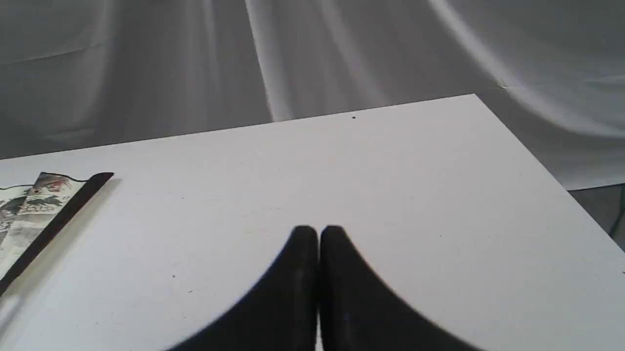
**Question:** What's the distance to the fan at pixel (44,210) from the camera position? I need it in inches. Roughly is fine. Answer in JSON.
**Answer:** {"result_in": 18}

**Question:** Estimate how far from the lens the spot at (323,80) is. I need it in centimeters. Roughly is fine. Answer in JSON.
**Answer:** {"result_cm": 71}

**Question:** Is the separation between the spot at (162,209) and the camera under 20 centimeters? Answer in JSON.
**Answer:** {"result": false}

